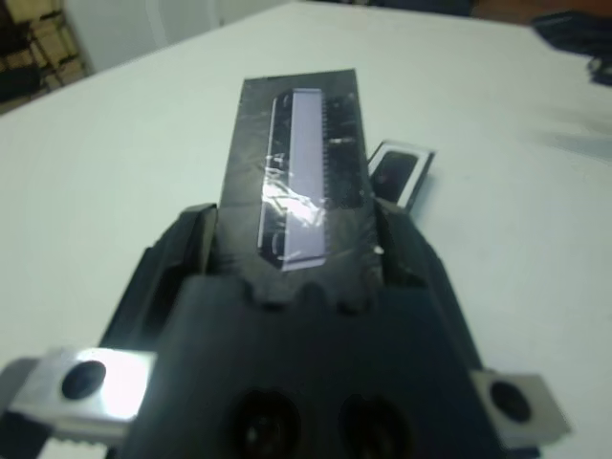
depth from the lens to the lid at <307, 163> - 10.5 cm.
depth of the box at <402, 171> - 25.1 cm.
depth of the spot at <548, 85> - 38.8 cm.
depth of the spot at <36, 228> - 25.8 cm.
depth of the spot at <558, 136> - 30.3 cm.
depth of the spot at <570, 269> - 19.5 cm.
